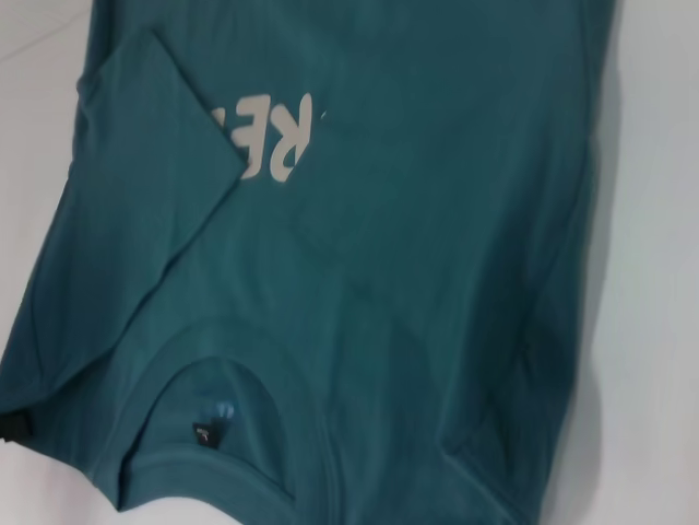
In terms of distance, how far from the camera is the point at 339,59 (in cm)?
37.7

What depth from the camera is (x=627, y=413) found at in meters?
0.244

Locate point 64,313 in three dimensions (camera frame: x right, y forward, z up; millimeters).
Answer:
(-216, 495, -36)

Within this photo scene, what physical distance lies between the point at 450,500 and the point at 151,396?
221 mm

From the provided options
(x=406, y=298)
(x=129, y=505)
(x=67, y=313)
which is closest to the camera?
(x=406, y=298)

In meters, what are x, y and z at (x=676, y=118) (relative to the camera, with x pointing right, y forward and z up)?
(0.121, 0.252, 0.055)

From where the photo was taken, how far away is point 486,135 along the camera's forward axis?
0.304m

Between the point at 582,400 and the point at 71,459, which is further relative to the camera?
the point at 71,459

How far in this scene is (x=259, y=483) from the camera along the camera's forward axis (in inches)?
13.67

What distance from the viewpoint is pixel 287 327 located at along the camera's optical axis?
35.8 centimetres

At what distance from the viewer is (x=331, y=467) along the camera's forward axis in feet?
1.051

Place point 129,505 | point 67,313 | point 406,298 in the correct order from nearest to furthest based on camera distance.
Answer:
point 406,298 < point 129,505 < point 67,313

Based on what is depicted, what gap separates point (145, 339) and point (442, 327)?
227 millimetres

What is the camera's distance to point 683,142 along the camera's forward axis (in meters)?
0.249

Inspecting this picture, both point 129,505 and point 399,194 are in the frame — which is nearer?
point 399,194

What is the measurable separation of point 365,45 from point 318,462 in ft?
0.729

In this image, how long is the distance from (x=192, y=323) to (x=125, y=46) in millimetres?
256

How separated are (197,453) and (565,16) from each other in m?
0.297

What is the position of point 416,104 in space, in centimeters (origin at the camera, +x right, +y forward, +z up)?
(3.1, 33.4, 8.0)

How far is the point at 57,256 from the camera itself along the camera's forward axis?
502mm

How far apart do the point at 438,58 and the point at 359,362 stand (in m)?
0.155

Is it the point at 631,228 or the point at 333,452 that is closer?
the point at 631,228

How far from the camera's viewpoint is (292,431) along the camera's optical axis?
13.39 inches
